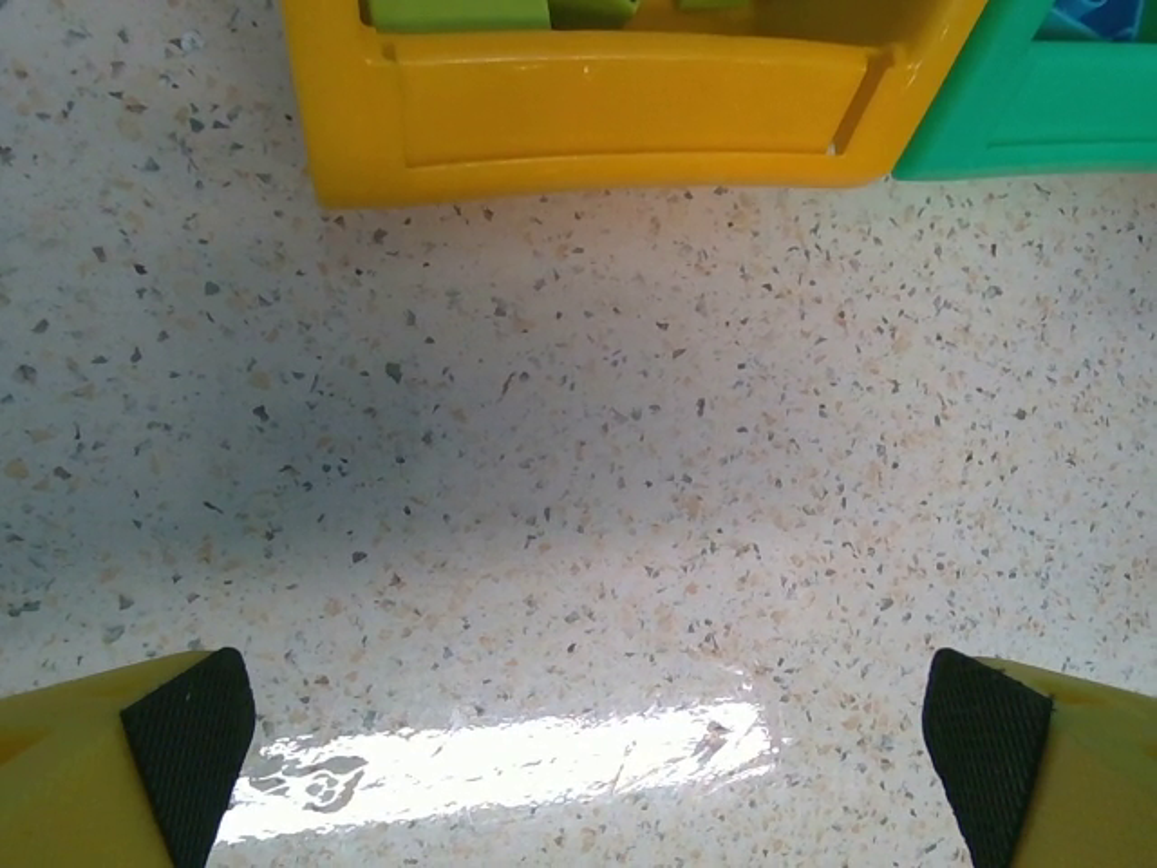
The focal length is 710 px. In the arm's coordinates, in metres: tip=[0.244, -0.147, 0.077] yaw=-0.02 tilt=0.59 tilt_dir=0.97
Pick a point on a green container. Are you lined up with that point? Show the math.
Green container: at (1025, 107)
Where the gripper would land: (487, 589)
Error right in the image ≈ 0.106 m
Error up in the image ≈ 0.104 m
Image right, in the arm's axes = (cos(yaw), sin(yaw)) = (cos(-0.02), sin(-0.02)) = (1.000, -0.020)
Image up, in the arm's axes = (-sin(yaw), cos(yaw)) = (0.020, 1.000)
Move = error right × image right + error up × image up = 0.106 × (1.000, -0.020) + 0.104 × (0.020, 1.000) = (0.108, 0.102) m
Goal = tip + move = (0.244, -0.147) + (0.108, 0.102) = (0.352, -0.045) m
Distance to move = √(0.108² + 0.102²) = 0.149 m
Lined up (within 0.02 m)? 0.149 ≥ 0.02, so no
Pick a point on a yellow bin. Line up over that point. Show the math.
Yellow bin: at (765, 91)
Where the gripper would land: (487, 589)
Error right in the image ≈ 0.044 m
Error up in the image ≈ 0.099 m
Image right, in the arm's axes = (cos(yaw), sin(yaw)) = (cos(-0.02), sin(-0.02)) = (1.000, -0.020)
Image up, in the arm's axes = (-sin(yaw), cos(yaw)) = (0.020, 1.000)
Move = error right × image right + error up × image up = 0.044 × (1.000, -0.020) + 0.099 × (0.020, 1.000) = (0.046, 0.098) m
Goal = tip + move = (0.244, -0.147) + (0.046, 0.098) = (0.290, -0.049) m
Distance to move = √(0.046² + 0.098²) = 0.108 m
Already lined up (within 0.02 m)? 0.108 ≥ 0.02, so no
